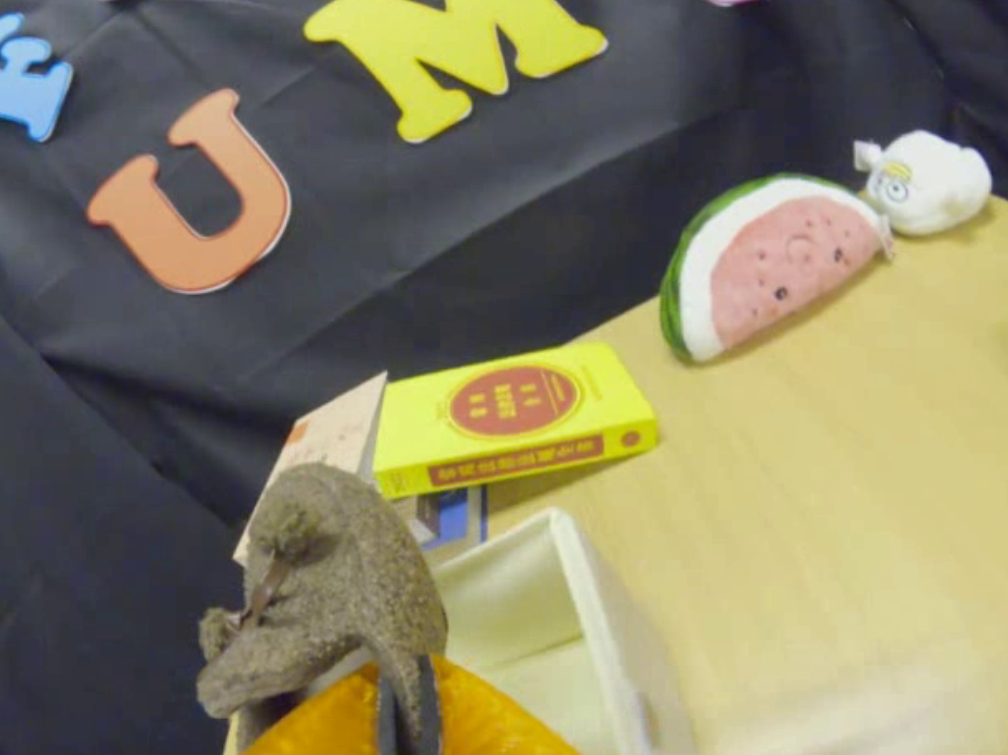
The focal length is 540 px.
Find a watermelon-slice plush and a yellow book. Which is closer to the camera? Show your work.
Watermelon-slice plush: at (770, 264), depth ≈ 44.1 cm
Yellow book: at (513, 418), depth ≈ 50.4 cm
Comparison: 44.1 < 50.4
Closer to the camera: watermelon-slice plush
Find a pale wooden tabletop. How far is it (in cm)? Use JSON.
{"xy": [843, 545], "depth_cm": 27.8}
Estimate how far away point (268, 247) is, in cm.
76.3
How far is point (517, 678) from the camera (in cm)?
33.7
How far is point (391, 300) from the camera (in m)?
0.81
